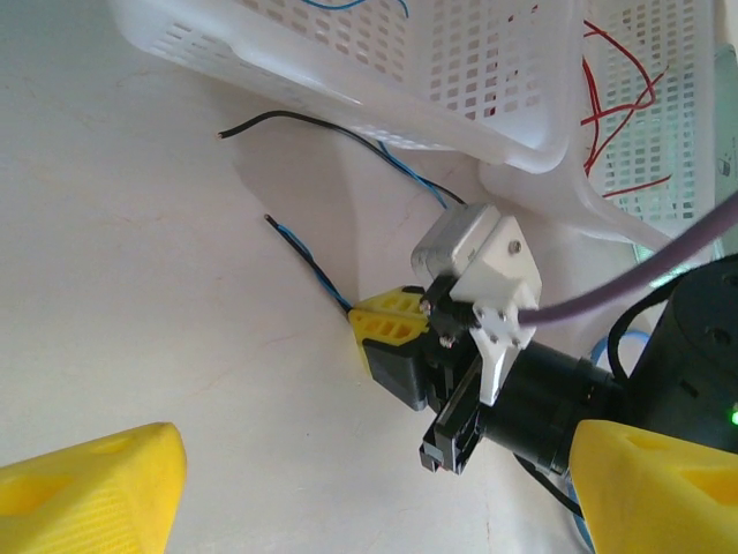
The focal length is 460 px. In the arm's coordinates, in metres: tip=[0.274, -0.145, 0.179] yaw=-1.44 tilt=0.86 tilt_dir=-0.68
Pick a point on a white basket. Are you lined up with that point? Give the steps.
White basket: pixel (469, 75)
Where the gripper would land if it went straight down: (161, 378)
Gap right in the picture ≈ 0.175 m
Gap up in the picture ≈ 0.191 m
Picture right, in the arm's axes = (cos(yaw), sin(yaw)) = (cos(-1.44), sin(-1.44)) = (0.130, -0.991)
Picture up, in the arm's axes = (-sin(yaw), cos(yaw)) = (0.991, 0.130)
Move = gap right × picture right + gap up × picture up = 0.175 × (0.130, -0.991) + 0.191 × (0.991, 0.130) = (0.212, -0.149) m
Goal = tip + move = (0.274, -0.145) + (0.212, -0.149) = (0.486, -0.294) m
Length of the move = √(0.212² + (-0.149)²) = 0.259 m
Lined up (within 0.02 m)? 0.259 ≥ 0.02, so no
